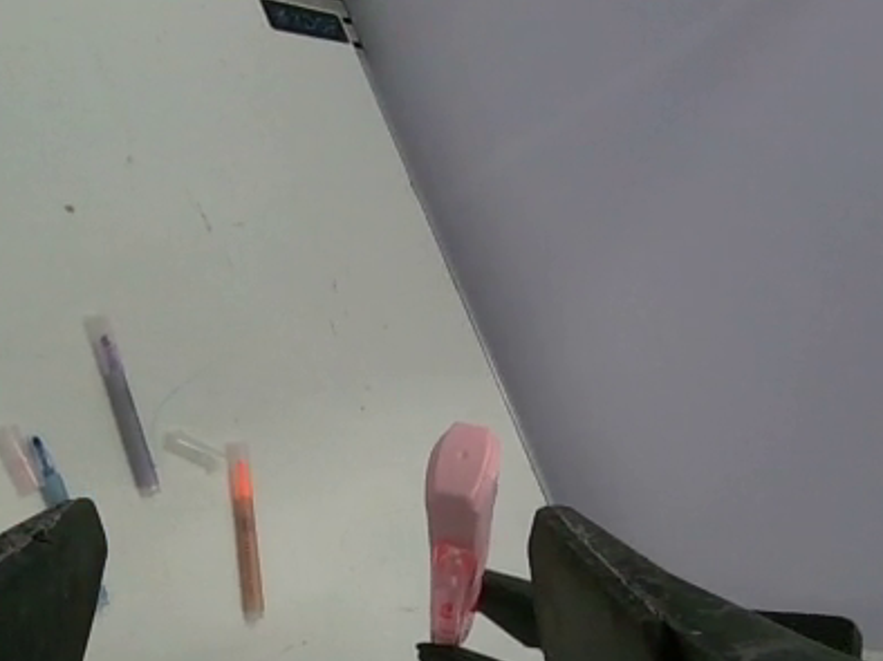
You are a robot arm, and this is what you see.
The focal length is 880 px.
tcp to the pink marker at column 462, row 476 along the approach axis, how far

Something like 3.1 centimetres.

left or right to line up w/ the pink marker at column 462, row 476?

Right.

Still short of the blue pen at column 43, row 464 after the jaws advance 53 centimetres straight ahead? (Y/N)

N

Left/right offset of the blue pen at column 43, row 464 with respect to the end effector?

Best guess: 17.0 centimetres to the left.

